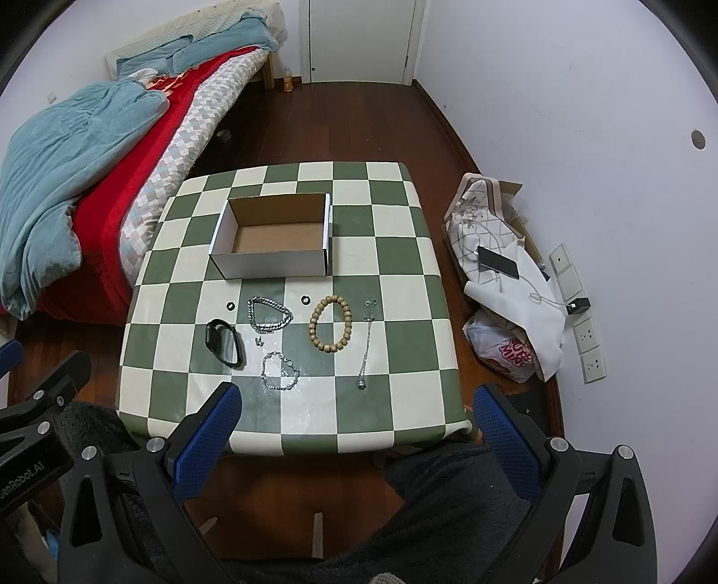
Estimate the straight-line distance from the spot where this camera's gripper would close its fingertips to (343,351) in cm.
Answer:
25.9

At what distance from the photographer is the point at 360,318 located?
408mm

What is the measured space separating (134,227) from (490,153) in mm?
1355

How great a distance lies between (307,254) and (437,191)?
3.356 feet

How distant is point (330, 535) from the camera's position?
0.589 meters

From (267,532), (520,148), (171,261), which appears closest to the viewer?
(171,261)

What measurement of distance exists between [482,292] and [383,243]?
392mm

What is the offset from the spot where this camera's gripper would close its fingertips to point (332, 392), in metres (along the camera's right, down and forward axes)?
(-0.034, 0.081, 0.230)

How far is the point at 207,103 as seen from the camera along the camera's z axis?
0.723m

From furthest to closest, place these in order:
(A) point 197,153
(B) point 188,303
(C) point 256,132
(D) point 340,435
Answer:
(C) point 256,132
(A) point 197,153
(B) point 188,303
(D) point 340,435

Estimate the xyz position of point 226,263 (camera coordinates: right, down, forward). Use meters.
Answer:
(-0.198, -0.064, 0.384)

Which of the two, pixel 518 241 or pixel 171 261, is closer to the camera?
pixel 171 261

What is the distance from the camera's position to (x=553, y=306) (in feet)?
2.143

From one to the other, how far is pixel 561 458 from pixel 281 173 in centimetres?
63.1

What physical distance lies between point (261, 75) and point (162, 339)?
7.638 ft

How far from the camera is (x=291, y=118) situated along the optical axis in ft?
4.655

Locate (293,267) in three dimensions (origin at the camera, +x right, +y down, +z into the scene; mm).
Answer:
(-96, -56, 408)

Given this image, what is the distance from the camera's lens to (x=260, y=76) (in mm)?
1584

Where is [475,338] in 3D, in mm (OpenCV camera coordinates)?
(368, 103, 800)

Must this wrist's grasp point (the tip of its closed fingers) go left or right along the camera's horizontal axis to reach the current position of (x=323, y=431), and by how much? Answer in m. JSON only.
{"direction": "left", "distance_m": 0.045}

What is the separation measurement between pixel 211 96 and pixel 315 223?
0.887m

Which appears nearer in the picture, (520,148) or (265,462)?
(265,462)

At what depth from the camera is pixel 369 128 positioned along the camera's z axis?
1.392 metres

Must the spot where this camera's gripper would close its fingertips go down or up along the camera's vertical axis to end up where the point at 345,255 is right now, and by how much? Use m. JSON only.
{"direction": "up", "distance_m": 0.119}

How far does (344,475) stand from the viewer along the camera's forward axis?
678mm

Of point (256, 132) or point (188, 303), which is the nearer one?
point (188, 303)

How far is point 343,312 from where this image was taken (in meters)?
0.410
